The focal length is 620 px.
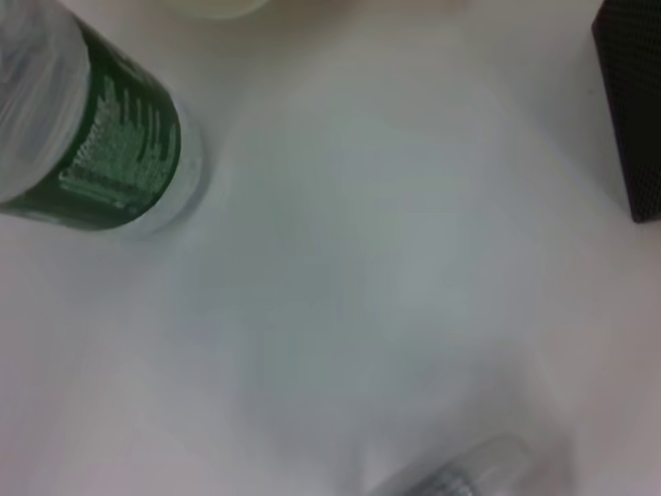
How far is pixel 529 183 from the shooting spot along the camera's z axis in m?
0.210

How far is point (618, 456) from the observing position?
0.197 metres

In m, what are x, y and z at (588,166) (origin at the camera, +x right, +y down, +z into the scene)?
(0.082, -0.027, 0.207)

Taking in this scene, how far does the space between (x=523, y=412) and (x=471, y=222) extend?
64 millimetres

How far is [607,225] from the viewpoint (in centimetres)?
20.4

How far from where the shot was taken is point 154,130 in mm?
186

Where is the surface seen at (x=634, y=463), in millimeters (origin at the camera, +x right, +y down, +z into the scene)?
(92, 66, 196)

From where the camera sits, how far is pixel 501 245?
8.24 inches

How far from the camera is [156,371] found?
0.737 ft

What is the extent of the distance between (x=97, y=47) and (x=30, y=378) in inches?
5.22

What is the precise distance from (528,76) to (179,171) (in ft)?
0.398

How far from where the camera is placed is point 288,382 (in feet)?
0.710

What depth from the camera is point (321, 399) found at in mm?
214

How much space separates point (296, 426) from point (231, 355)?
1.31 inches

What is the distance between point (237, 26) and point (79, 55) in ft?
0.307

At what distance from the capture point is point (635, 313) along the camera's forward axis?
0.200m

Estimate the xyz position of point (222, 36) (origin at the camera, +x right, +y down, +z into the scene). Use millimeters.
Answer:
(-43, -79, 234)

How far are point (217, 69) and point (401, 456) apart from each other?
5.99 inches

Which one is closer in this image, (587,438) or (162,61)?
(587,438)

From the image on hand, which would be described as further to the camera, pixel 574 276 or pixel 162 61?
pixel 162 61
